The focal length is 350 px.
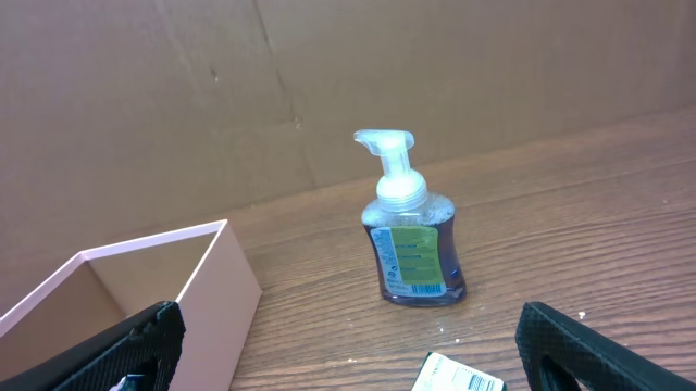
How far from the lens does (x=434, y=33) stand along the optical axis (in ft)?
1.716

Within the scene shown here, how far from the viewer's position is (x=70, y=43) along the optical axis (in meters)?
0.540

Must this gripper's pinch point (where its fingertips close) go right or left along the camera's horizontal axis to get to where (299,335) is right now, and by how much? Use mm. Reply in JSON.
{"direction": "left", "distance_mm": 44}

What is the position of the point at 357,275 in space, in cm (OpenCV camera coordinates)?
(1.4, 9.2, 40.0)

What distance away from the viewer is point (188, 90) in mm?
570

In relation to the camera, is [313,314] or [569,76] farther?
[569,76]

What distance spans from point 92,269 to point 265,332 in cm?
22.1

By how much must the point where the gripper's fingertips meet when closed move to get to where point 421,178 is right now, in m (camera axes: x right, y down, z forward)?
(0.064, -0.048, 0.202)

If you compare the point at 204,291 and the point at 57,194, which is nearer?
the point at 204,291

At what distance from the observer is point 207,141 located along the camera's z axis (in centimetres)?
61.0

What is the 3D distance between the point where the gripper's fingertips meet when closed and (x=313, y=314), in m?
0.284

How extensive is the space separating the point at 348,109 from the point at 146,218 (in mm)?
448

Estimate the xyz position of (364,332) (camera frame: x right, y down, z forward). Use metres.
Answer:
(0.018, 0.128, 0.324)

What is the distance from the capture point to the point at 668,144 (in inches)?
18.54

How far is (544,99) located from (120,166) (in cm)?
73.8

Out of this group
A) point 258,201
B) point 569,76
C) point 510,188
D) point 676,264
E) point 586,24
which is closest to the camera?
point 676,264

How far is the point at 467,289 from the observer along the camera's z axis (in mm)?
338

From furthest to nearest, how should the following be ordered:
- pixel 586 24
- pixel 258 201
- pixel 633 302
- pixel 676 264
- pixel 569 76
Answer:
pixel 258 201 > pixel 569 76 > pixel 586 24 > pixel 676 264 > pixel 633 302

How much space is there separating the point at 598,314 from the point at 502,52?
15.91 inches

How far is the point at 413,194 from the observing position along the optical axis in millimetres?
291

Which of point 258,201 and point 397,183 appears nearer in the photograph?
point 397,183

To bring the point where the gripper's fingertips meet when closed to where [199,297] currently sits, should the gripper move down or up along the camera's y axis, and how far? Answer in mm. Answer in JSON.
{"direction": "down", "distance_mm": 50}

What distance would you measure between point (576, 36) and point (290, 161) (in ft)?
1.592

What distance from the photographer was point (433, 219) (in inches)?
11.40

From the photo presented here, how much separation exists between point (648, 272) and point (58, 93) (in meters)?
0.818

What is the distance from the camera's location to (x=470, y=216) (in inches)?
17.51

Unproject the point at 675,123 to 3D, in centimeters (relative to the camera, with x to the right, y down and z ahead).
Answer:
(48.9, -10.5, 51.7)
